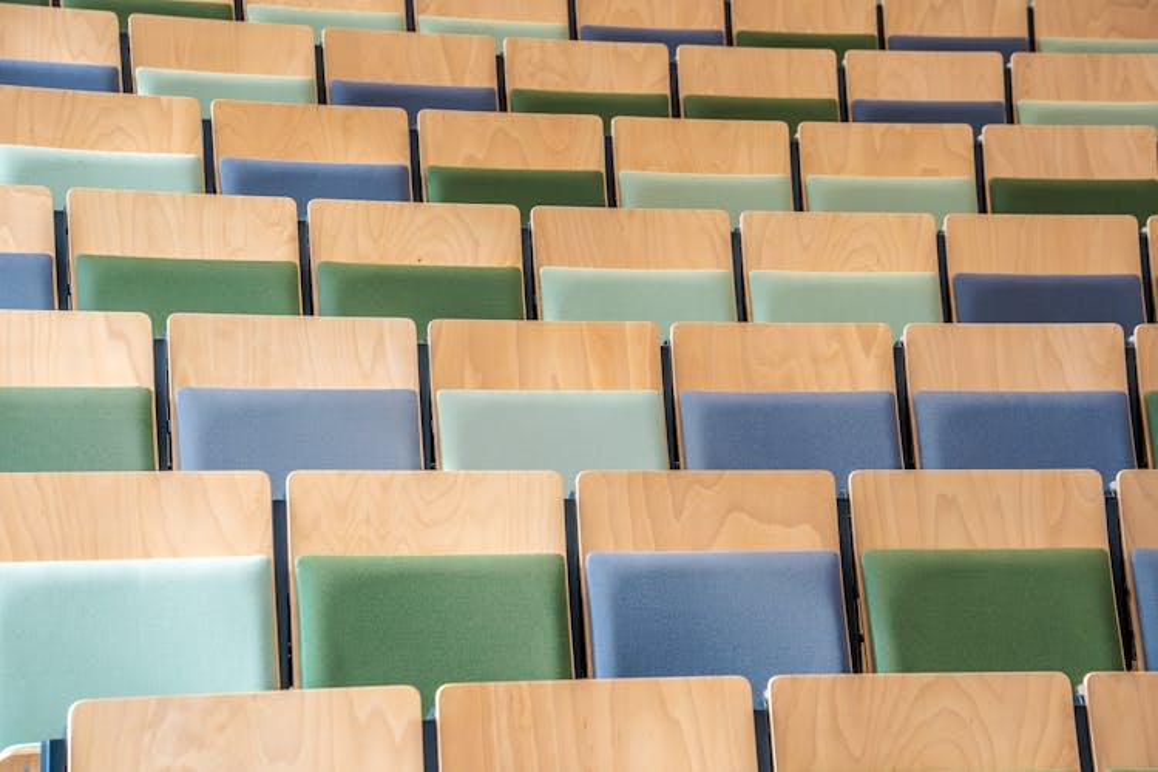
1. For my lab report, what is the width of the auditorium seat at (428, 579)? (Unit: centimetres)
44.5 cm
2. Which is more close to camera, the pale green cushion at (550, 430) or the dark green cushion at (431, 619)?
The dark green cushion
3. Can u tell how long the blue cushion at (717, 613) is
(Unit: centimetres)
42.0 cm
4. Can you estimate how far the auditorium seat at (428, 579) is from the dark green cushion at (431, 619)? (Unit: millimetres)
68 mm
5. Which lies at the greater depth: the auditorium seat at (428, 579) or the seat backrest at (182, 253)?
The seat backrest
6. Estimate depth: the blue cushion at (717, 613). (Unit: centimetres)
400.7 cm
